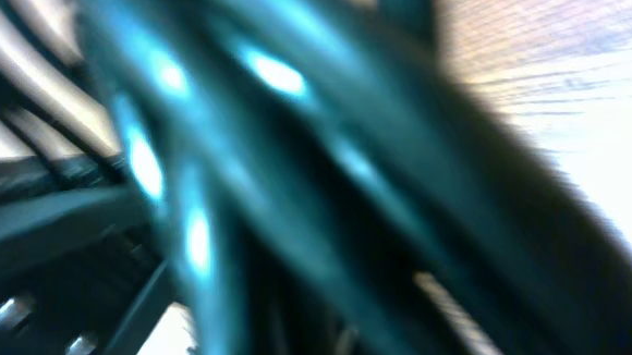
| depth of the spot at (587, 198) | 24.3 centimetres. |
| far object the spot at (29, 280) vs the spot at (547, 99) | The spot at (547, 99). |
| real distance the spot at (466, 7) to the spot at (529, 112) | 13.0 centimetres. |
